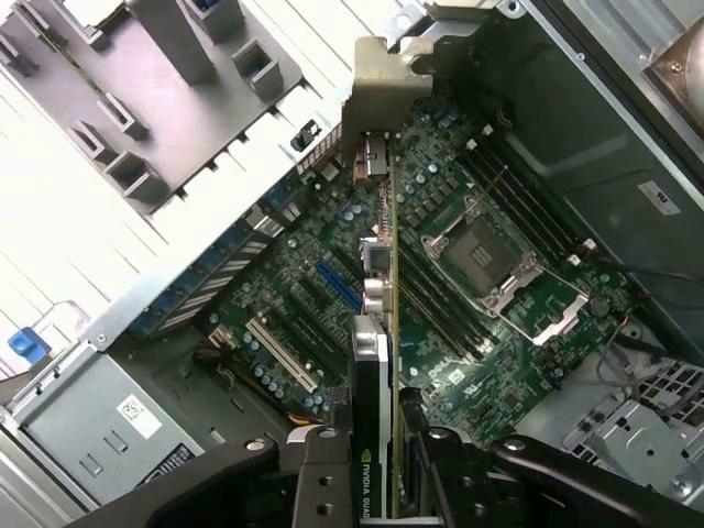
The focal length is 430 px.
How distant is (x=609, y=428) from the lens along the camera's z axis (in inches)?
13.32

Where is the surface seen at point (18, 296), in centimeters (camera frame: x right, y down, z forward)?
(-32.4, 2.6, 41.7)

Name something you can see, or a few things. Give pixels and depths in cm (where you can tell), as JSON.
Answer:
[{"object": "card", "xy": [382, 331]}, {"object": "processor socket", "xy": [484, 259], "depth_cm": 40.8}]

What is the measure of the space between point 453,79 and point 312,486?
397mm

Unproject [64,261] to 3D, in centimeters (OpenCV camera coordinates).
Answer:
(-27.8, -0.8, 41.6)

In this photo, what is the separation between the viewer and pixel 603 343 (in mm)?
420

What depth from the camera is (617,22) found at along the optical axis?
0.436 meters

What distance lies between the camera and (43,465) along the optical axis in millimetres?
252

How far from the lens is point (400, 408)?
139mm

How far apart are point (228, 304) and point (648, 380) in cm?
41.5

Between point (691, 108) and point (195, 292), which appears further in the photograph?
point (691, 108)

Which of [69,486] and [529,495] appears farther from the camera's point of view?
[69,486]

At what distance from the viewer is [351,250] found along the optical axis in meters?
0.404

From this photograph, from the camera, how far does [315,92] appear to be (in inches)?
16.56

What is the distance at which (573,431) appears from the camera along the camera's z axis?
433mm

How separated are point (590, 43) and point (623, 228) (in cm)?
17.5

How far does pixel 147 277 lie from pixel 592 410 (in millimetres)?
427

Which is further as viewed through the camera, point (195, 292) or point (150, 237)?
point (150, 237)
